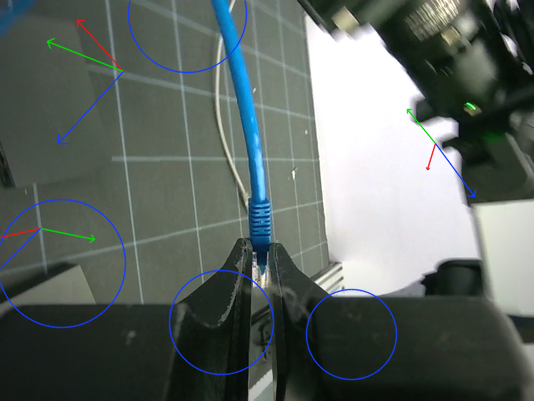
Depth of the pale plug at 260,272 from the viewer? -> It's about 135 mm away.
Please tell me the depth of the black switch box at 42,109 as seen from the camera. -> I'd say 316 mm.
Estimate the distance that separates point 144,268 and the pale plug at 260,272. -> Around 340 mm.
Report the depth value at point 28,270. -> Looks like 322 mm.
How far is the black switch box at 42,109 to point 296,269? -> 334 mm
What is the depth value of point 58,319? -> Maybe 33 mm.
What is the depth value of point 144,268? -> About 429 mm.
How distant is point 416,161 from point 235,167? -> About 472 mm apart.
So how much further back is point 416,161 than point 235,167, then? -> Roughly 208 mm.
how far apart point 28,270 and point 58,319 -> About 366 mm apart.
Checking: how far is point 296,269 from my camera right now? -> Somewhere near 100 mm.
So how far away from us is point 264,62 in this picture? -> It's about 684 mm away.
